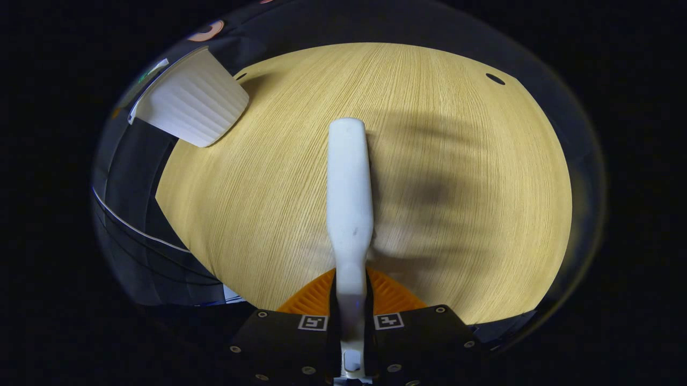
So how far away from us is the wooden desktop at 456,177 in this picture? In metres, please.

The wooden desktop at 456,177 sits about 0.150 m away.

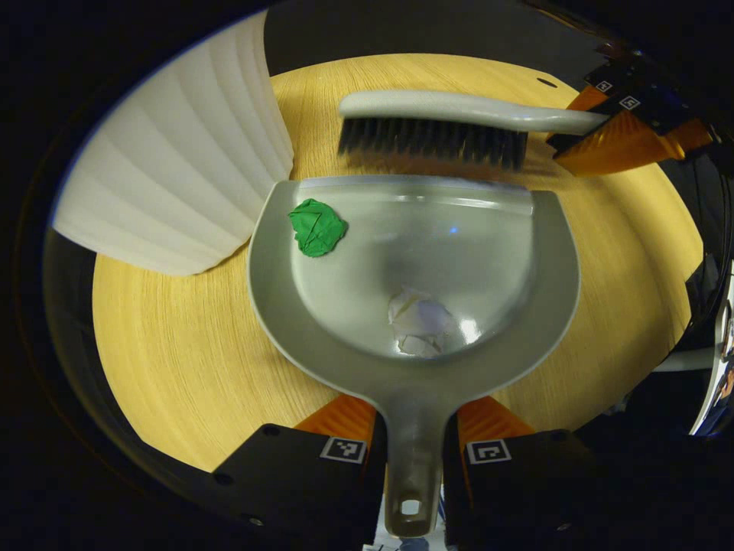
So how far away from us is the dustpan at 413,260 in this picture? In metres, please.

The dustpan at 413,260 sits about 0.167 m away.

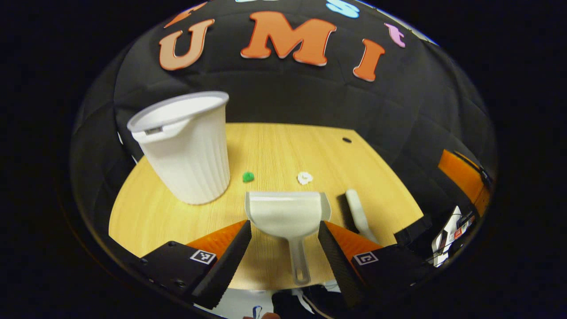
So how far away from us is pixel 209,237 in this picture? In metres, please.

Pixel 209,237 sits about 0.102 m away.

